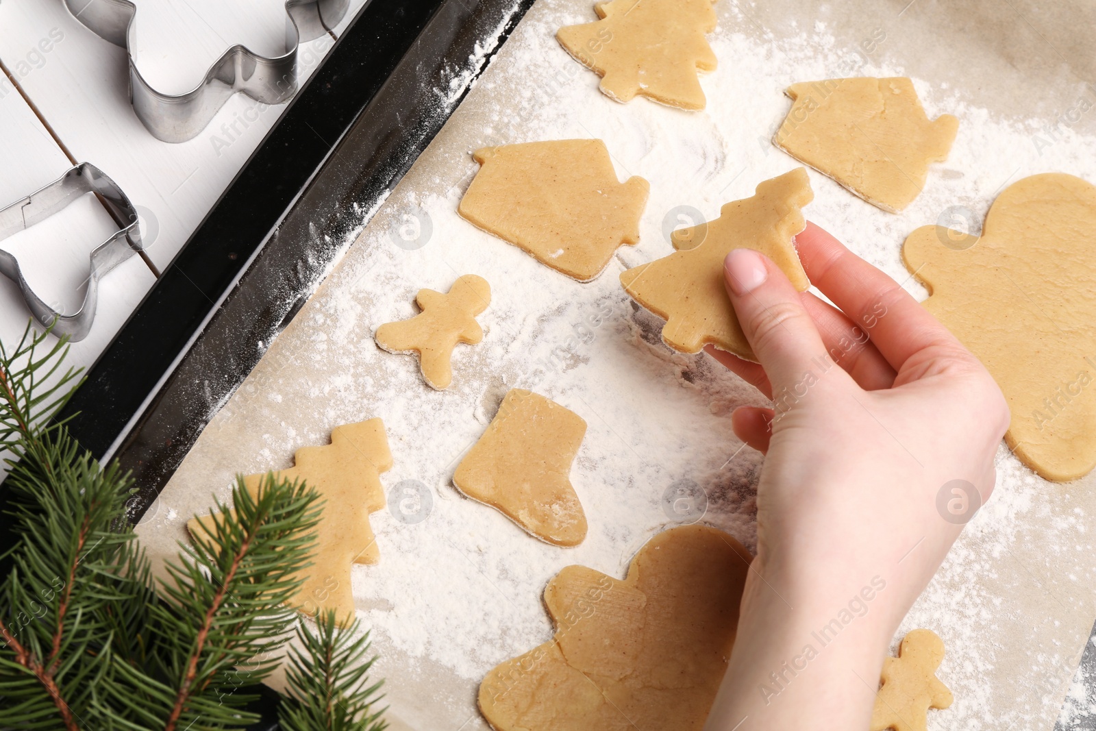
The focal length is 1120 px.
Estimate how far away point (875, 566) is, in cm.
39.2
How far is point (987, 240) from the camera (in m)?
0.478
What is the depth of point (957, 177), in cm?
49.1
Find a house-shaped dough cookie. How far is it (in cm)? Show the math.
Position in the image: (867, 137)
Edges: (788, 113), (944, 159)
Size in pixels = sqrt((944 - 788)**2 + (159 - 113)**2) = 163 px
Real size ~ 7.0 cm
Depth = focal length * real size / size in pixels = 1120 * 7.0 / 163 = 48.1 cm
